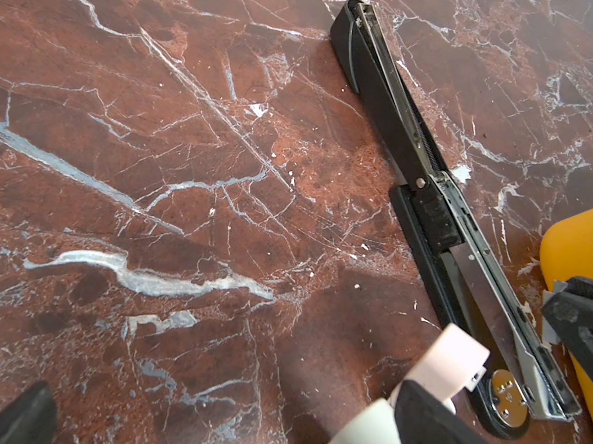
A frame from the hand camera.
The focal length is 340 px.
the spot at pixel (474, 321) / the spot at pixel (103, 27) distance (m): 0.287
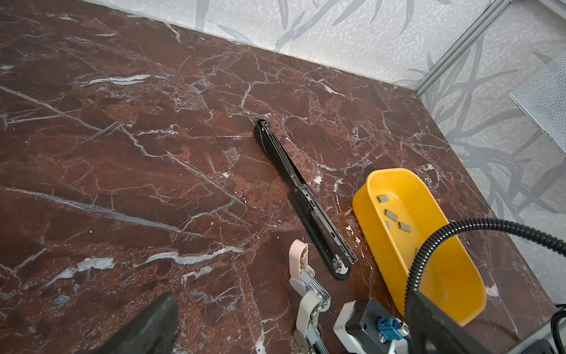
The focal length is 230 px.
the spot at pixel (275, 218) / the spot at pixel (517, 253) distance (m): 0.666
